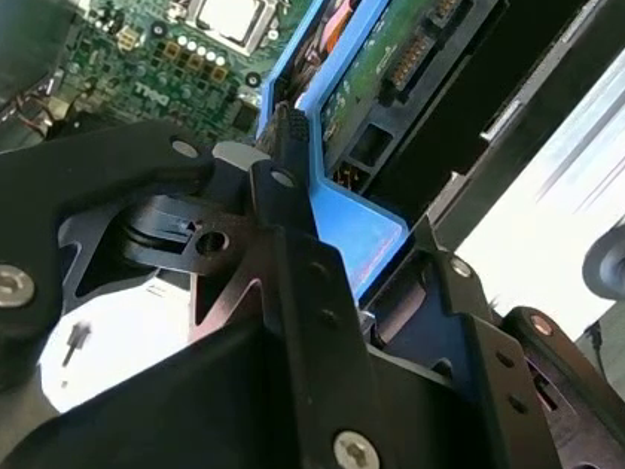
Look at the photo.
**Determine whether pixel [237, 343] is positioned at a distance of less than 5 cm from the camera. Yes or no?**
no

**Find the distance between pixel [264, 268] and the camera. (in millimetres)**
94 mm

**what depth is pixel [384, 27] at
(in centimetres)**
14.4 cm

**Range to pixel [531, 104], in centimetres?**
27.2 cm

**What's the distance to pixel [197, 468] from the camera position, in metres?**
0.064 m

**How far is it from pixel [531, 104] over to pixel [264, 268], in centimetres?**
21.9 cm

